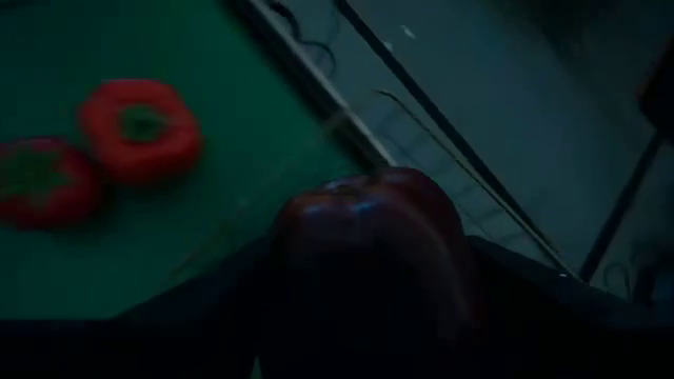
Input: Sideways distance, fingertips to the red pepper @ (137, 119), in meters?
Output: left: 0.153 m
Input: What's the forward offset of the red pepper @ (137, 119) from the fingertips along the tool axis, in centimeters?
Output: roughly 14.7 cm
